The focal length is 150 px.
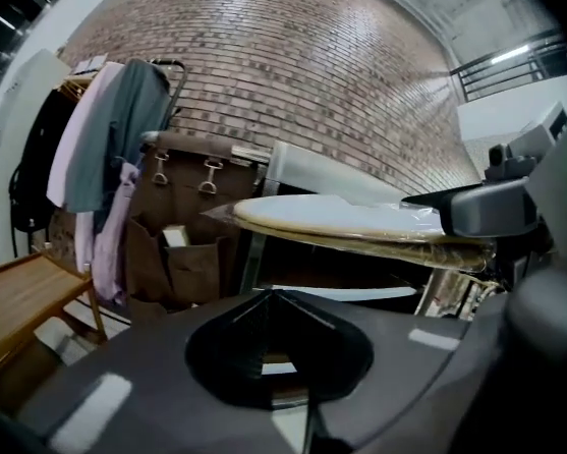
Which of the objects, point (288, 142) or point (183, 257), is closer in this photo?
point (183, 257)

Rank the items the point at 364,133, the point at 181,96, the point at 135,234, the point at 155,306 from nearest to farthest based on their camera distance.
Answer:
the point at 135,234, the point at 155,306, the point at 181,96, the point at 364,133

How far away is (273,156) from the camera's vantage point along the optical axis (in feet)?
0.898

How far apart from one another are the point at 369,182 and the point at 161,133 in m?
0.465

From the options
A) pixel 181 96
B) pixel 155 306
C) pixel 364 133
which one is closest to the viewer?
pixel 155 306

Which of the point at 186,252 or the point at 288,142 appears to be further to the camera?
the point at 288,142

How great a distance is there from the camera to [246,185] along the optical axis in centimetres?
29.2

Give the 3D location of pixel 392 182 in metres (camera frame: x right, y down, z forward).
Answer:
(0.809, -0.315, 0.996)

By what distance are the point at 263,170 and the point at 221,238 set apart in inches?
6.19

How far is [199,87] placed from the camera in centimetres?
59.2

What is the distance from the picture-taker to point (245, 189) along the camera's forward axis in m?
0.293

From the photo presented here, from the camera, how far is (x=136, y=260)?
0.241m

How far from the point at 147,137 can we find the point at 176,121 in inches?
24.33

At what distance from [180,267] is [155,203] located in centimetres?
14.5

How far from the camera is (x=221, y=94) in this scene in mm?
635

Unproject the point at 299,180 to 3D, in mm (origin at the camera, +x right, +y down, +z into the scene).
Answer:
(33, -92, 296)

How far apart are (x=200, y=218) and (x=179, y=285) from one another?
0.481 ft

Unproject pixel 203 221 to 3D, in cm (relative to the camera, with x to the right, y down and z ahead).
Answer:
(-16.0, -1.0, 28.3)

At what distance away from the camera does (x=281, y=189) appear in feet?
0.986

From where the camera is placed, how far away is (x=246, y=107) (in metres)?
0.684

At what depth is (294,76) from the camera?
0.705 m

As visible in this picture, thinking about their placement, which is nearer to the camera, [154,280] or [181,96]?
[154,280]

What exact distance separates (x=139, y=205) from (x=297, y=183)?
342mm
